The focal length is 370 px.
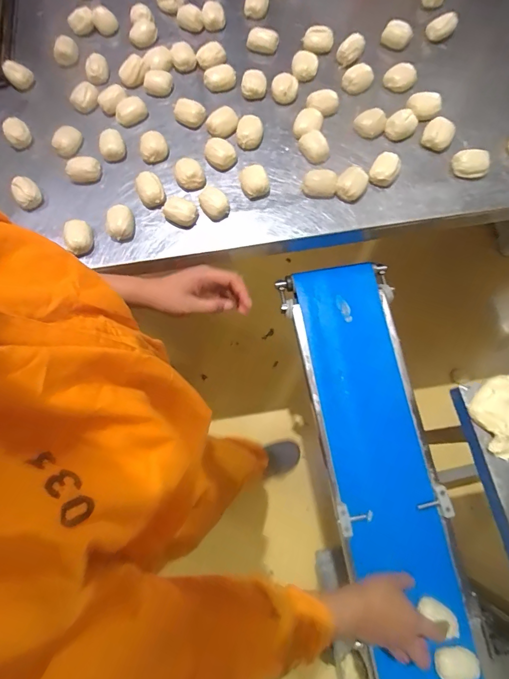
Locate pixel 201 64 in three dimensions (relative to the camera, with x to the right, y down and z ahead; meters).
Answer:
(-0.105, -0.548, 0.741)

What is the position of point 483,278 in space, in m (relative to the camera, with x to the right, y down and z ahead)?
(1.013, -0.271, 1.644)

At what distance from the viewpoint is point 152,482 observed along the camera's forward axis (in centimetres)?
26.4

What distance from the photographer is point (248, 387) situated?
4.805 feet

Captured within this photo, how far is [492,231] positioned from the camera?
5.111 ft

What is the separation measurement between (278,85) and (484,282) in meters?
1.369

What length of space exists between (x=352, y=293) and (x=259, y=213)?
0.762 ft

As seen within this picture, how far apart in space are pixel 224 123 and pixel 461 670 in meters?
0.972

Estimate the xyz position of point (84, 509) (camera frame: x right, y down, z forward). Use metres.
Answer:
(-0.095, 0.095, 0.207)

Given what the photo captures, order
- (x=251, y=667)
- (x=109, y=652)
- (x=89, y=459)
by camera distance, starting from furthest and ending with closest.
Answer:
(x=251, y=667), (x=109, y=652), (x=89, y=459)

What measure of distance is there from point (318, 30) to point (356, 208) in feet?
1.297

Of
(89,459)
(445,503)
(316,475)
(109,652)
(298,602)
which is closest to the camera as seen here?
(89,459)

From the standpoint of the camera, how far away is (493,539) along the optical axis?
4.068ft

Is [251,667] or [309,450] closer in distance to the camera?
[251,667]

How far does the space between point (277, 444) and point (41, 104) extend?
1240 millimetres

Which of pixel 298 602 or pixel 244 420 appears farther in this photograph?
pixel 244 420

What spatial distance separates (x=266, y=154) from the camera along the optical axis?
699 mm

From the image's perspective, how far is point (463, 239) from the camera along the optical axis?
1.620 meters

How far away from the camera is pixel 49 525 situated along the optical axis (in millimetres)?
186

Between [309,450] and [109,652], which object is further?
[309,450]

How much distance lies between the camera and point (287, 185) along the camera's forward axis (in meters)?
0.671

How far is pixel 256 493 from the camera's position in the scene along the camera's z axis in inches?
44.81

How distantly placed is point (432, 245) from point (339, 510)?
1453 mm
